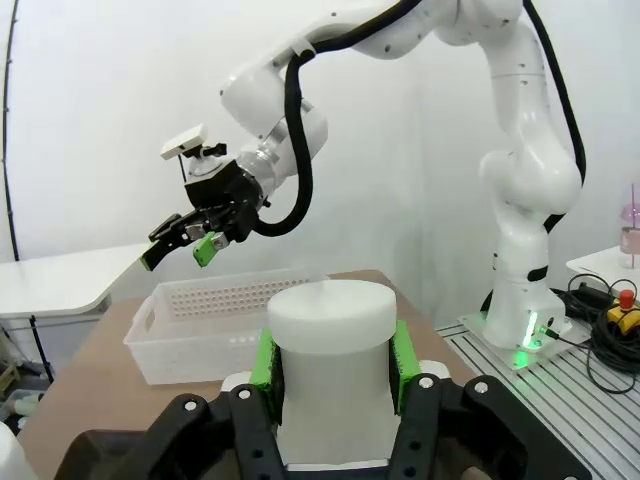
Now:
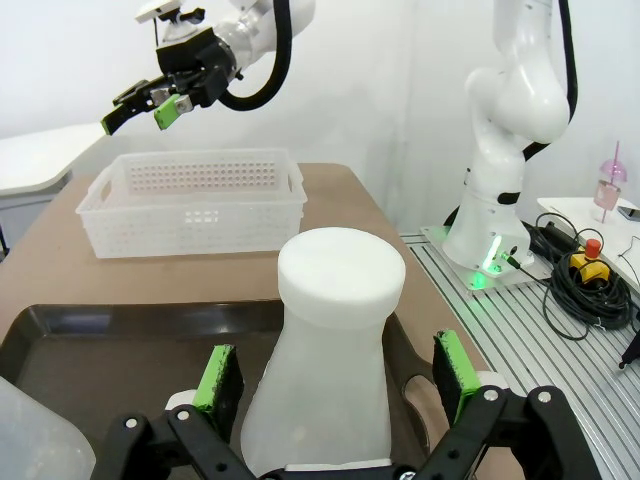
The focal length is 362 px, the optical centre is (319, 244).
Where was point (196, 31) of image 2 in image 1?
[221, 165]
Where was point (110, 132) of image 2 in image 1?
[150, 268]
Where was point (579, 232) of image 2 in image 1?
[611, 285]
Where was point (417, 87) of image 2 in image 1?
[433, 178]
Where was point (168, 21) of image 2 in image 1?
[192, 157]
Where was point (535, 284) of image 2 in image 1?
[576, 349]
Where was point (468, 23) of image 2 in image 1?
[469, 104]
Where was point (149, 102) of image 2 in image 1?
[184, 236]
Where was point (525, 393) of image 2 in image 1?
[581, 457]
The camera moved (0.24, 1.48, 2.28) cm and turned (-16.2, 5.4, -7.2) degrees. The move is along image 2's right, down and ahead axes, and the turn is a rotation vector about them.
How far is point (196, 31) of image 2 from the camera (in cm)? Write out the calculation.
In image 1: (221, 165)
Lens distortion: too large to triangulate
Estimated depth ≈ 36.9 cm
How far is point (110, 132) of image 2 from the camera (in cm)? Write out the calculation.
In image 1: (150, 268)
Lens distortion: too large to triangulate
Estimated depth ≈ 35.3 cm
